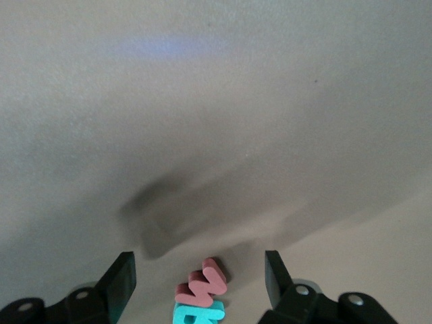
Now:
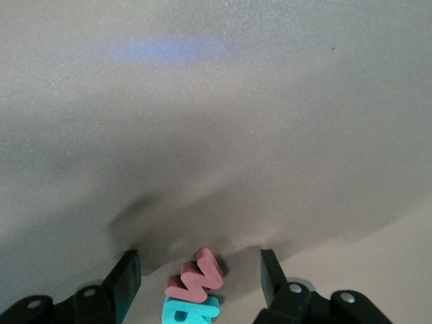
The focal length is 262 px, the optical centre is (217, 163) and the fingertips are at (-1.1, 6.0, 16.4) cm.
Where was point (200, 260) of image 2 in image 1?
[205, 269]
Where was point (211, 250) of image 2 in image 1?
[215, 259]
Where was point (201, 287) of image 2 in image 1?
[207, 293]
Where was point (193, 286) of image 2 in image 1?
[200, 292]
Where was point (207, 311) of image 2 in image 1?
[213, 314]
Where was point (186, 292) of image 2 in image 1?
[194, 298]
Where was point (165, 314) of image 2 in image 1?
[175, 318]
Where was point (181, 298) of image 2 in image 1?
[190, 304]
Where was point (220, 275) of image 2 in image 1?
[224, 282]
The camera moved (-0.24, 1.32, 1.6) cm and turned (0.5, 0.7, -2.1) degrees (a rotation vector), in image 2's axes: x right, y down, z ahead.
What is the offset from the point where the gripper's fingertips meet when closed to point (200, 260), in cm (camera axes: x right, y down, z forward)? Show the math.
In image 1: (205, 269)
Lens distortion: small
Corrected for the turn = (205, 269) rotated by (-0.5, -0.7, 2.1) degrees = (198, 271)
Shift in y = 271 - 260 = 11 px
Pixels from centre = 271 - 163 = 108 px
Depth = (focal length * move down - pixels from centre * move ahead) / shift = (262 * 1.32 - 108 * 1.6) / 11 = (345.84 - 172.8) / 11 = 173.04 / 11 = 15.7 cm
Right of the camera = (x - centre x) * depth / focal length = (200 - 217) * 15.7 / 262 = -1.0 cm
Down from the camera = (y - centre y) * depth / focal length = (260 - 163) * 15.7 / 262 = 5.8 cm
Offset = (right, down, depth) - fingertips = (-1.0, 5.8, 15.7) - (-1.1, 6.0, 16.4) = (0.1, -0.2, -0.7) cm
Is that point where the fingertips would close? yes
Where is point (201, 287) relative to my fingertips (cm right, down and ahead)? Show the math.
In image 1: (207, 293)
Lens distortion: small
Corrected for the turn = (207, 293) rotated by (-0.5, -0.7, 2.1) degrees = (199, 295)
Shift in y = 295 - 287 = 8 px, too small to triangulate
Depth ~ 15.3 cm
Right of the camera = (x - centre x) * depth / focal length = (201 - 217) * 15.3 / 262 = -0.9 cm
Down from the camera = (y - centre y) * depth / focal length = (287 - 163) * 15.3 / 262 = 7.2 cm
Offset = (right, down, depth) - fingertips = (-0.9, 7.2, 15.3) - (-1.1, 6.0, 16.4) = (0.2, 1.2, -1.1) cm
Is that point where the fingertips would close? maybe
